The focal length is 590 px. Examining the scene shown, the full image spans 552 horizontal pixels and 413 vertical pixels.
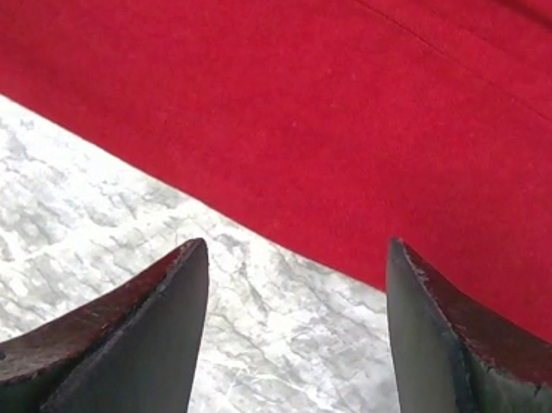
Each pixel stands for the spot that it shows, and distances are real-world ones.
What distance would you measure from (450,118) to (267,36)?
0.089 metres

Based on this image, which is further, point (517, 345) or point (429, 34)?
point (429, 34)

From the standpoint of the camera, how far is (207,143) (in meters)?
0.270

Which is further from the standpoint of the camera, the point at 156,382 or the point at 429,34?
the point at 429,34

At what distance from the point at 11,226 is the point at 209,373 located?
0.395 feet

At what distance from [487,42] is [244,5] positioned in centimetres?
10.8

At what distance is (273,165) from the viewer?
0.269 m

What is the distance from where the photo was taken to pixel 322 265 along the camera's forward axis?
27.8 centimetres

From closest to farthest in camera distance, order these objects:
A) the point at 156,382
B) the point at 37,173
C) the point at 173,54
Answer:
the point at 156,382, the point at 173,54, the point at 37,173

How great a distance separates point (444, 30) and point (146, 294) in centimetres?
19.4

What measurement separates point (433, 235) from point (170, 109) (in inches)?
5.27

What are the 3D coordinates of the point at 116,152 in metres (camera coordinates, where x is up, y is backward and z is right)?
(0.025, -0.276, -0.074)

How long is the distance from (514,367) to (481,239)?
0.671 feet

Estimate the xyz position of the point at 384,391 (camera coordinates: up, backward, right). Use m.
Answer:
(-0.090, -0.286, 0.053)

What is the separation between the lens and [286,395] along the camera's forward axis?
0.293m

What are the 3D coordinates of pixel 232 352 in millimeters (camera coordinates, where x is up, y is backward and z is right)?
(-72, -292, -21)

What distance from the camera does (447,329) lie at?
0.286 ft

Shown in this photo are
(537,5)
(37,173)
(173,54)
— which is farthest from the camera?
(37,173)

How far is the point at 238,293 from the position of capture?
286 mm

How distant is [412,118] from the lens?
257 millimetres

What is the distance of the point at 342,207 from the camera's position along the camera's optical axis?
26.9 cm

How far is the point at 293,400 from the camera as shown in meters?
0.293

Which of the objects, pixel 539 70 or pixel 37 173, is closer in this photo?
pixel 539 70
